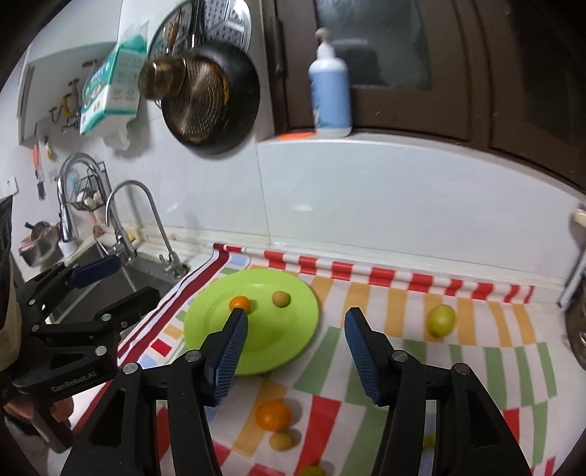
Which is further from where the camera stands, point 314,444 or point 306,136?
point 306,136

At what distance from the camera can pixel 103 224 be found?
30.83 inches

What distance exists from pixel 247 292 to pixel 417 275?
1.006ft

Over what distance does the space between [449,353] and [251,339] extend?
304 millimetres

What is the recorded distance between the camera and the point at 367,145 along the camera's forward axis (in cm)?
29.6

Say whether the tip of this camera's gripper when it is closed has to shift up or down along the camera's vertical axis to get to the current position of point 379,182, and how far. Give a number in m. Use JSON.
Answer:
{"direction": "up", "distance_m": 0.143}

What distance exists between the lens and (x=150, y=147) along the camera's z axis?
1.426 feet

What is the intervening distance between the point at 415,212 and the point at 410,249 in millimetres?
71

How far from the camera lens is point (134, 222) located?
0.647 meters

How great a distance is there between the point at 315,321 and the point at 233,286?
0.175 meters

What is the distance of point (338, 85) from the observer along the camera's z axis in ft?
0.869

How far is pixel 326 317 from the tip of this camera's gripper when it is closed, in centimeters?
23.5

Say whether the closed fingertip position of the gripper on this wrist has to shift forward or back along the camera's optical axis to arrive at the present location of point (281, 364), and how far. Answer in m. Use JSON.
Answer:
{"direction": "forward", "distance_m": 0.138}

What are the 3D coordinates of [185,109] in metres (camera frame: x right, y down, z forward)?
(-0.195, -0.251, 0.304)

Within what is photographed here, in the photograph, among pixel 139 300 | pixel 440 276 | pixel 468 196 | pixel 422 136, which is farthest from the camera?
pixel 440 276

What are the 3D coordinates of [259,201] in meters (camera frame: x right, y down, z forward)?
(-0.070, -0.096, 0.421)

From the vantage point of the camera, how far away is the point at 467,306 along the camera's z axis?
31.7 centimetres

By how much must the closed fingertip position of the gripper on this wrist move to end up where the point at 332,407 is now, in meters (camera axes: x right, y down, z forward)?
(0.043, 0.152, 0.095)

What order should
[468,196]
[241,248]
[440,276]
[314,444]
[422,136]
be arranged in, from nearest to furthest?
[314,444], [468,196], [422,136], [440,276], [241,248]

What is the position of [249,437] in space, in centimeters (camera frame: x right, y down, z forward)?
(-5.5, 21.8, 19.5)

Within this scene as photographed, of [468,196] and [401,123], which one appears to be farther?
[401,123]

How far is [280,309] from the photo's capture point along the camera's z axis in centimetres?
36.5

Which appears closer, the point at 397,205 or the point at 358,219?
the point at 397,205

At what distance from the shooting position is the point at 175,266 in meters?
0.481

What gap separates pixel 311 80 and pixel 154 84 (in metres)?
0.258

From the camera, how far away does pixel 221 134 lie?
32.8 centimetres

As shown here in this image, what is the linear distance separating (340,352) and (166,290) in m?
0.407
